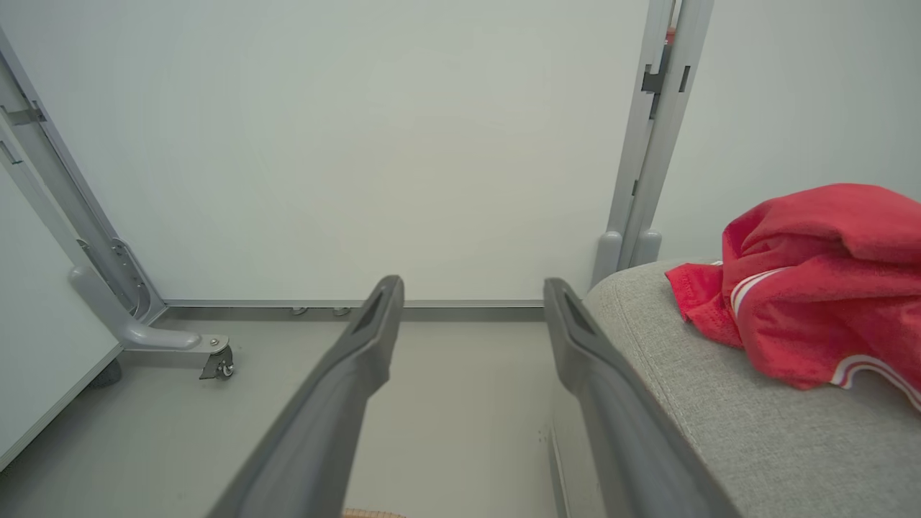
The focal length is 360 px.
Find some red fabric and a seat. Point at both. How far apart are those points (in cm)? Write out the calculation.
Red fabric: pixel (817, 275), depth: about 20.9 cm
Seat: pixel (810, 454), depth: about 19.4 cm
Offset across the image: about 10.3 cm
Depth offset = 20.9 - 19.4 = 1.5 cm
Distance = sqrt(offset across the image^2 + depth offset^2) = sqrt(10.3^2 + 1.5^2) = 10.4 cm
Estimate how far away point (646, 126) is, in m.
0.54
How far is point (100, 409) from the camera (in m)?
0.67
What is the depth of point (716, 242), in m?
0.63
